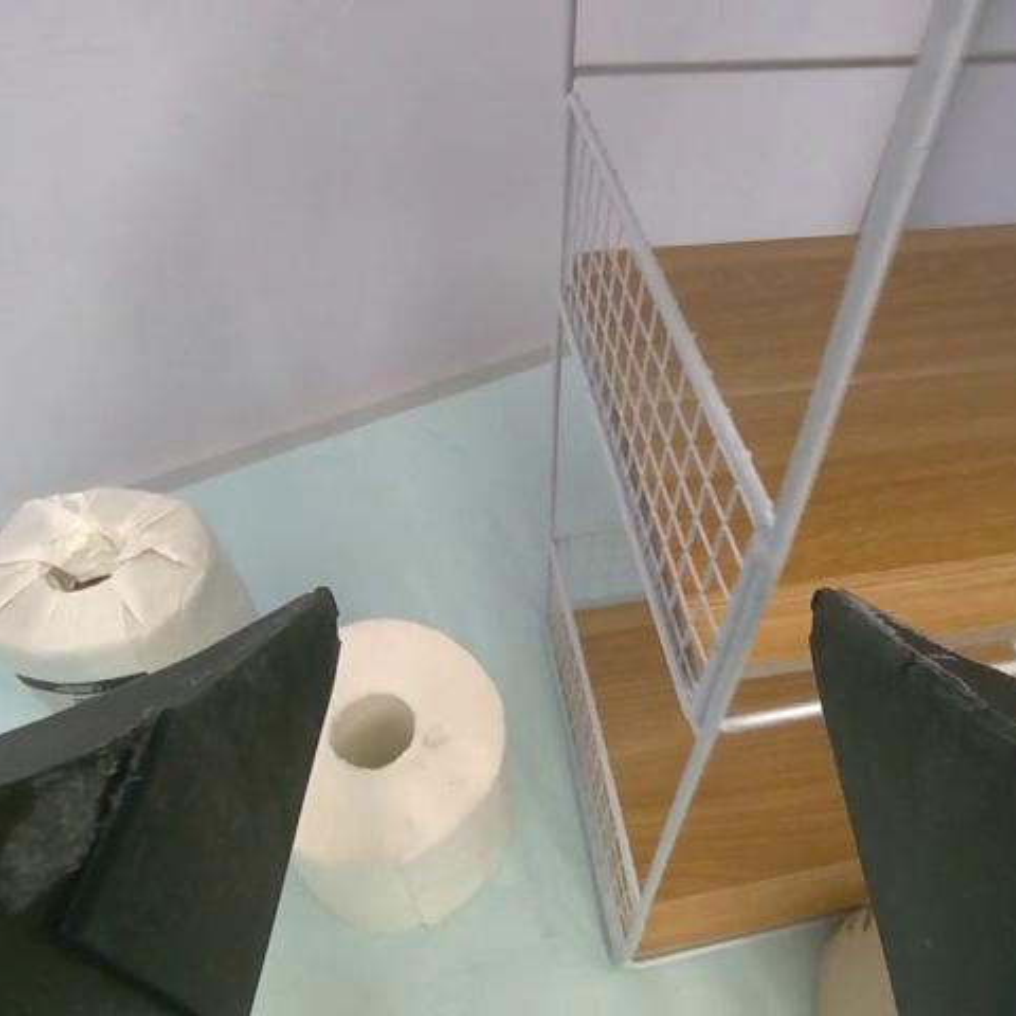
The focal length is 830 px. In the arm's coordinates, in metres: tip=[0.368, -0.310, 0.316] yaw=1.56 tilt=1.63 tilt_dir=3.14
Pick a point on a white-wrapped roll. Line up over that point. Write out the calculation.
White-wrapped roll: at (87, 593)
Going straight down, the gripper lands at: (541, 1005)
Offset right in the image ≈ -0.209 m
Offset up in the image ≈ 0.135 m
Image right, in the arm's axes = (cos(yaw), sin(yaw)) = (cos(1.56), sin(1.56)) = (0.011, 1.000)
Image up, in the arm's axes = (-sin(yaw), cos(yaw)) = (-1.000, 0.011)
Move = offset right · image right + offset up · image up = -0.209 · (0.011, 1.000) + 0.135 · (-1.000, 0.011) = (-0.137, -0.208) m
New position = tip + move = (0.368, -0.310) + (-0.137, -0.208) = (0.231, -0.518) m
Length of the move = √((-0.137)² + (-0.208)²) = 0.249 m
Lined up already (within 0.02 m)? 0.249 ≥ 0.02, so no
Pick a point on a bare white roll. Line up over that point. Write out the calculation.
Bare white roll: at (398, 763)
Going straight down, the gripper lands at: (541, 1005)
Offset right in the image ≈ -0.062 m
Offset up in the image ≈ 0.065 m
Image right, in the arm's axes = (cos(yaw), sin(yaw)) = (cos(1.56), sin(1.56)) = (0.011, 1.000)
Image up, in the arm's axes = (-sin(yaw), cos(yaw)) = (-1.000, 0.011)
Move = offset right · image right + offset up · image up = -0.062 · (0.011, 1.000) + 0.065 · (-1.000, 0.011) = (-0.066, -0.061) m
New position = tip + move = (0.368, -0.310) + (-0.066, -0.061) = (0.302, -0.371) m
Length of the move = √((-0.066)² + (-0.061)²) = 0.090 m
Lined up already (within 0.02 m)? 0.090 ≥ 0.02, so no
